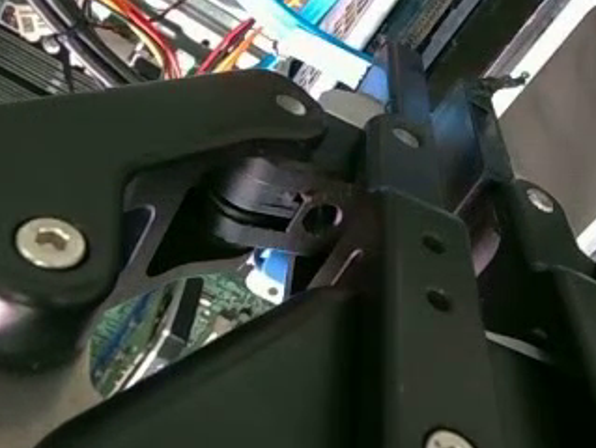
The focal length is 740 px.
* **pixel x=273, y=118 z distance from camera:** 10.8 cm
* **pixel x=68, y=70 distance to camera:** 32.2 cm
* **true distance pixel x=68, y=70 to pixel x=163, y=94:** 24.0 cm
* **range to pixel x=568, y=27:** 17.3 cm
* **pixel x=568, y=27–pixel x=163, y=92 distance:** 11.6 cm
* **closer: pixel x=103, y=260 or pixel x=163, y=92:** pixel x=103, y=260
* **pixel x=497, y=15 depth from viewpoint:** 17.5 cm
